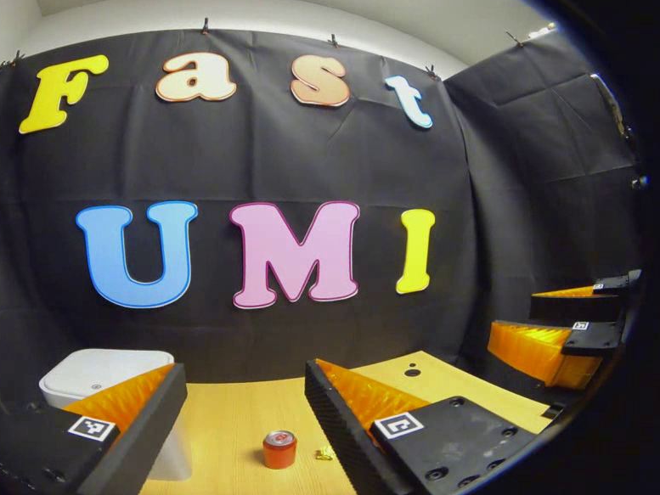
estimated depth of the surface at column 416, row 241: 86.7 cm
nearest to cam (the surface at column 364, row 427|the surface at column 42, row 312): The surface at column 364, row 427
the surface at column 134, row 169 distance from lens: 53.0 cm
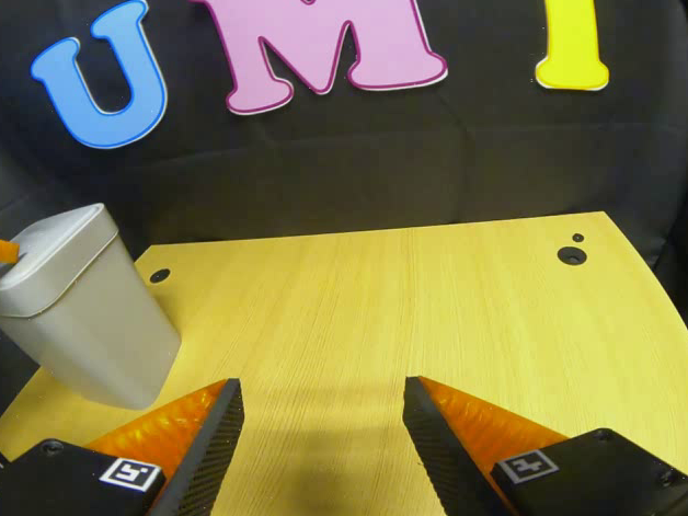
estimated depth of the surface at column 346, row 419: 38.5 cm
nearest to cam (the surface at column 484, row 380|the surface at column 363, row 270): The surface at column 484, row 380
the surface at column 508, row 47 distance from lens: 40.0 cm
